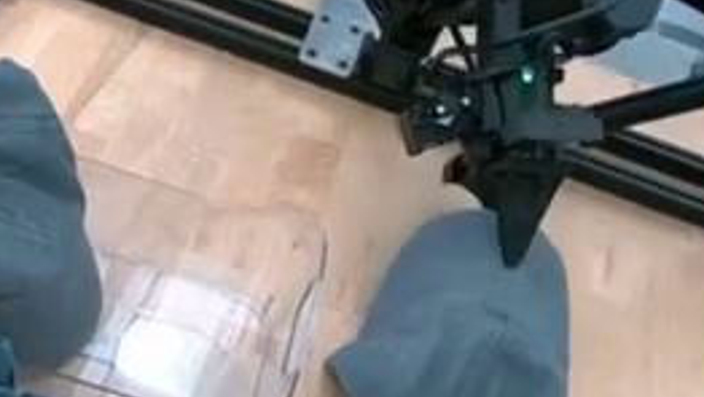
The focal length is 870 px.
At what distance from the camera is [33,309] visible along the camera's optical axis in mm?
472

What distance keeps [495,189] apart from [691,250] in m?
0.26

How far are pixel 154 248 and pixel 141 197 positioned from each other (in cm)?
5.1

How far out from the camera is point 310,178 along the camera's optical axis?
0.77 metres

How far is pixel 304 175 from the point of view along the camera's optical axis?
0.77 metres

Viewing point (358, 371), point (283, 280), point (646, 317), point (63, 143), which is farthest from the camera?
point (646, 317)

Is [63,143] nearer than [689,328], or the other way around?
[63,143]

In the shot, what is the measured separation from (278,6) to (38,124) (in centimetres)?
42.9

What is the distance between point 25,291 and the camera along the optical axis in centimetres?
45.7

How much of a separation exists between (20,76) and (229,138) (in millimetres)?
294

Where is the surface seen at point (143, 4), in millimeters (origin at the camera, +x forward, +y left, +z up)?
(826, 198, 183)

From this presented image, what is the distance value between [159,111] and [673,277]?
0.47 meters

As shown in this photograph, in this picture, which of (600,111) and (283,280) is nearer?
(283,280)

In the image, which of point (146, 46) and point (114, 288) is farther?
point (146, 46)

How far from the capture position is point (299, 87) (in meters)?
0.84

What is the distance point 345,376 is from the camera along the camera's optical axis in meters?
0.61

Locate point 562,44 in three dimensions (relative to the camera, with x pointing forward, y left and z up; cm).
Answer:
(64.5, -13.8, 10.2)

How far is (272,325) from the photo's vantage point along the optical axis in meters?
0.66

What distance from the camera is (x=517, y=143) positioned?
2.095 feet

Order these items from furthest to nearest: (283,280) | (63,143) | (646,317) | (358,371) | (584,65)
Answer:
(584,65) > (646,317) > (283,280) > (358,371) > (63,143)

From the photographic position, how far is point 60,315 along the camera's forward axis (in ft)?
1.63

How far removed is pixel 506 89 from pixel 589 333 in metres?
0.23

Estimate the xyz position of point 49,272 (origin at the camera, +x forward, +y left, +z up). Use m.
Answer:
(0.477, 0.173, -0.041)
